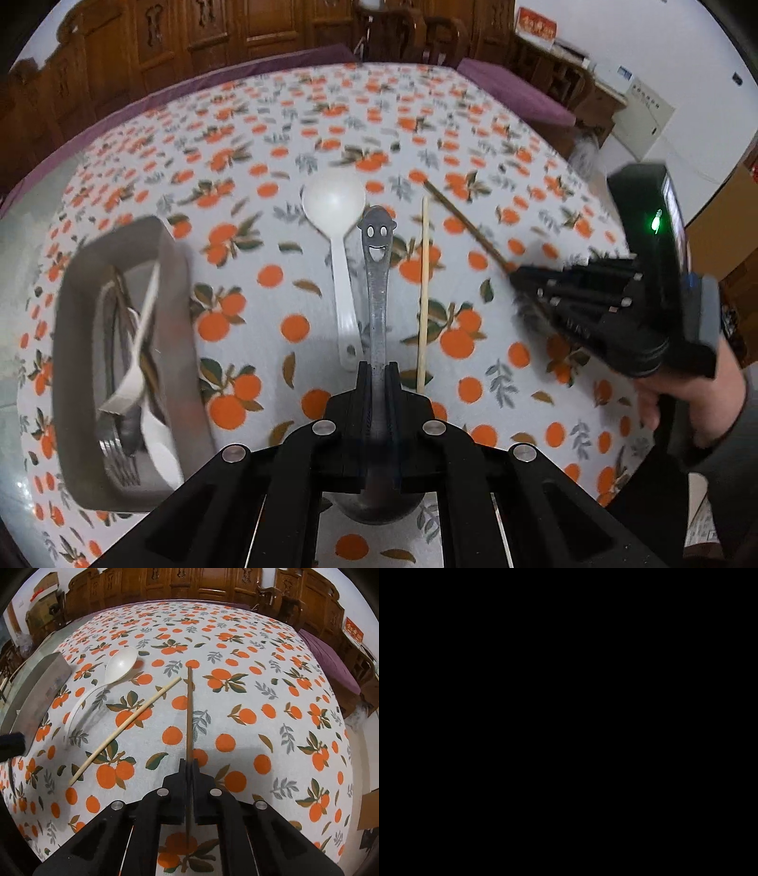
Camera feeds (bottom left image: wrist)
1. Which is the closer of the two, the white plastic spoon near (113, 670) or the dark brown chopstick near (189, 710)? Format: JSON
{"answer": "dark brown chopstick"}
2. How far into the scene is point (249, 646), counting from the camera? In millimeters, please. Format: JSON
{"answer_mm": 235}
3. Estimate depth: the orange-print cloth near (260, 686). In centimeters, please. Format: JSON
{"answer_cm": 18.2}
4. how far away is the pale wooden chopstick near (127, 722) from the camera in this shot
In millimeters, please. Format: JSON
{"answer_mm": 153}
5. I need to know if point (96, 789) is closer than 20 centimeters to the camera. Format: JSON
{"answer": true}
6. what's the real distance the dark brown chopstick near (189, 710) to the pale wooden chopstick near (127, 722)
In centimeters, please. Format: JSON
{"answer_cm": 7.1}
